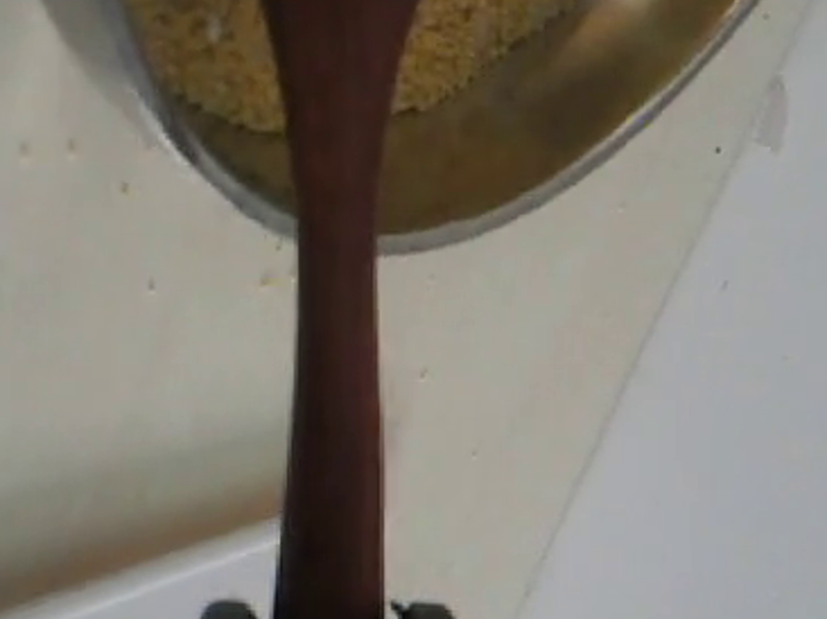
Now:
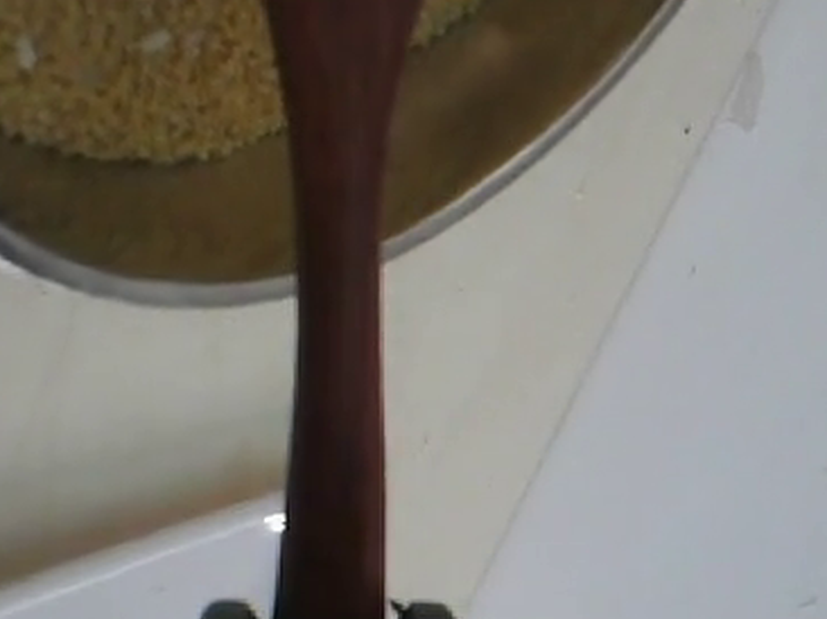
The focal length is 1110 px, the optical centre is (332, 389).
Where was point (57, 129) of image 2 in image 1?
[228, 100]
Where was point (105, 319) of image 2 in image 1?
[201, 317]
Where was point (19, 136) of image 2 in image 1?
[197, 104]
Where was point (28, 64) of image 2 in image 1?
[214, 38]
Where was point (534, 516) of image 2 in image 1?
[569, 535]
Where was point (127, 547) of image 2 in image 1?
[206, 547]
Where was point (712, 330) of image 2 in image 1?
[744, 344]
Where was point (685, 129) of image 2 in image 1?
[715, 150]
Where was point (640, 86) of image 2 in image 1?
[677, 106]
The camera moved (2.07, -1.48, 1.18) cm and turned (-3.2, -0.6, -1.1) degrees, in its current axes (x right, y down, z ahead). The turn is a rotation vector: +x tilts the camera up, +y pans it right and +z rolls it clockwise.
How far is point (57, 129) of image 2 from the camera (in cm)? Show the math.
Same point in image 1: (228, 100)
Lens distortion: small
Without the rotation = (228, 100) rotated by (3.2, 0.6, 1.1) degrees = (244, 31)
Disparity in x = 244 - 57 = 187 px
Pixels from centre = 244 - 332 = -88 px
Depth = (focal length * move right - pixels from centre * move ahead) / disparity = (1110 * 2.07 - (-88) * 1.18) / 187 = (2297.7 - (-103.84)) / 187 = 2401.54 / 187 = 12.8 cm
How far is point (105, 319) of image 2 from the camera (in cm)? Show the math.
Same point in image 1: (201, 317)
Lens distortion: small
Without the rotation = (201, 317) rotated by (3.2, 0.6, 1.1) degrees = (214, 252)
Disparity in x = 214 - 105 = 109 px
Pixels from centre = 214 - 332 = -118 px
Depth = (focal length * move right - pixels from centre * move ahead) / disparity = (1110 * 2.07 - (-118) * 1.18) / 109 = (2297.7 - (-139.24)) / 109 = 2436.94 / 109 = 22.4 cm
